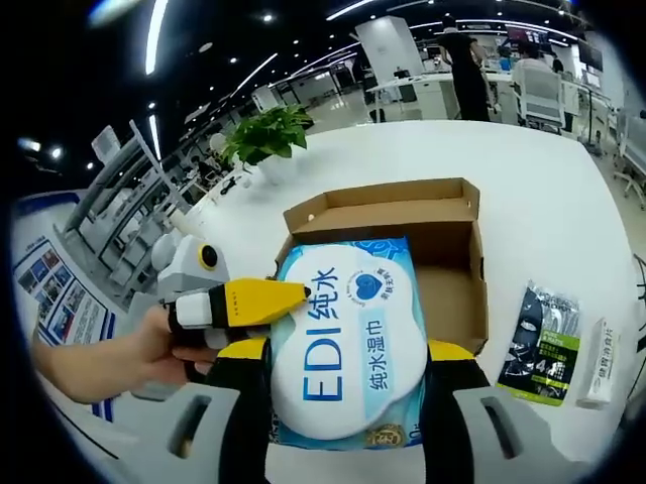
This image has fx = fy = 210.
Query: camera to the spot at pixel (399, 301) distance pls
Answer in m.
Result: Close to 0.093 m.
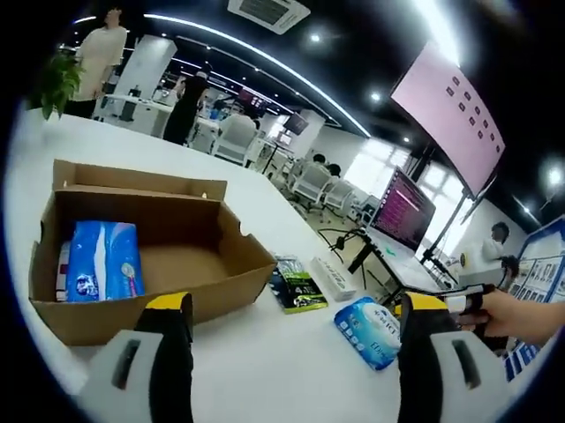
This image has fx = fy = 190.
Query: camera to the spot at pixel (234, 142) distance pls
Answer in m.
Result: Close to 2.152 m.
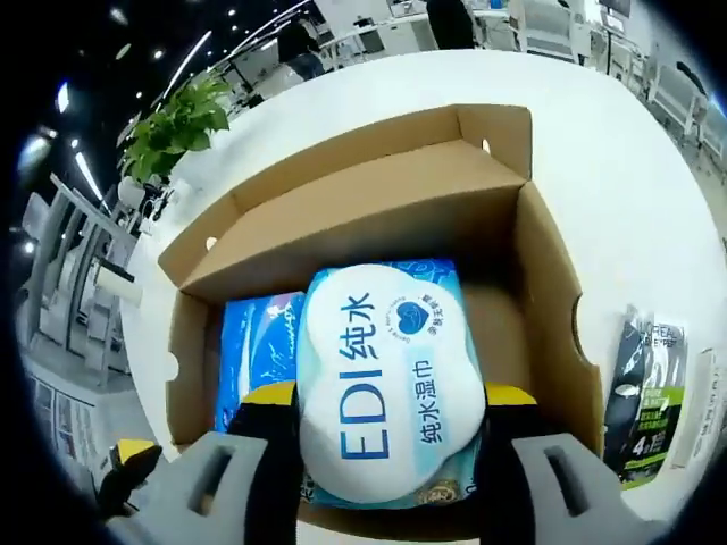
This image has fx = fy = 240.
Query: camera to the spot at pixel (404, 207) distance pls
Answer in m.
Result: Close to 0.118 m.
